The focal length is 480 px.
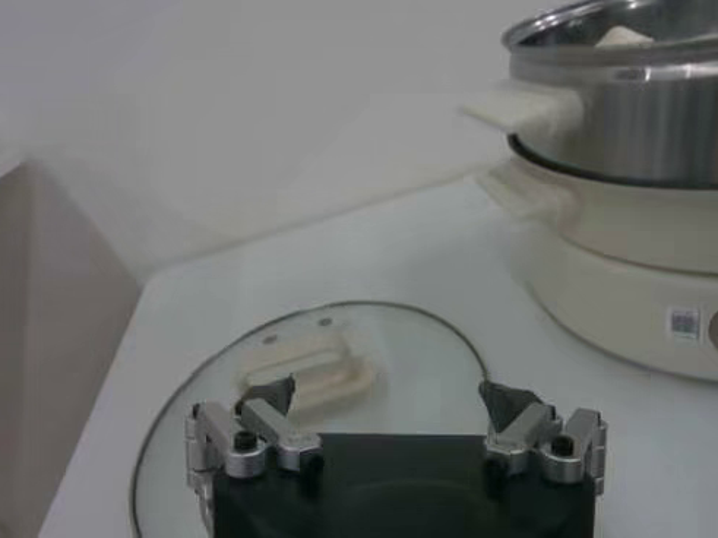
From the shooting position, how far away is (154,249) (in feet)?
2.257

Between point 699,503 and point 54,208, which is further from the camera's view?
point 54,208

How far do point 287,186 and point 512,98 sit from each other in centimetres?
42.4

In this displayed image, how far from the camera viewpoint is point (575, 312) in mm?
362

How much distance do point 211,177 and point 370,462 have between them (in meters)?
0.569

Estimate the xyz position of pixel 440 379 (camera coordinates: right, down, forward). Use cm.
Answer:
(6.5, 8.8, 38.1)

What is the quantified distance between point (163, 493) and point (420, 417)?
0.646 ft

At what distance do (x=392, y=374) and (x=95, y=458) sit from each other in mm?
259

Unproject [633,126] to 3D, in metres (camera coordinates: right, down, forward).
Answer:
(0.145, -0.075, 0.247)

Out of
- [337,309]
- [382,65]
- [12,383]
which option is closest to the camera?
[337,309]

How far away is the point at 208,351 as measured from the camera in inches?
19.41

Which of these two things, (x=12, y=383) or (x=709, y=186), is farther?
(x=12, y=383)

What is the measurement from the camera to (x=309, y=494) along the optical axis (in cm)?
13.5

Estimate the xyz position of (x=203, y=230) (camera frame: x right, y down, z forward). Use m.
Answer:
(-0.218, -0.054, 0.685)

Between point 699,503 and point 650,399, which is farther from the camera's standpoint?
point 650,399

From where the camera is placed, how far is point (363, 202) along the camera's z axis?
696 millimetres

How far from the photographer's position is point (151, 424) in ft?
1.386

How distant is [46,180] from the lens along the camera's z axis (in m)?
0.623

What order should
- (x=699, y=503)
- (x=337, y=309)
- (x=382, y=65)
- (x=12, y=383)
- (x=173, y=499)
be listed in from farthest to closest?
1. (x=12, y=383)
2. (x=382, y=65)
3. (x=337, y=309)
4. (x=173, y=499)
5. (x=699, y=503)

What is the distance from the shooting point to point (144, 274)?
2.311ft

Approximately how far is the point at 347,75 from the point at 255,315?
32.3cm

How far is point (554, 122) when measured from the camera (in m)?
0.270

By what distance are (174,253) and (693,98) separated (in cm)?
63.6
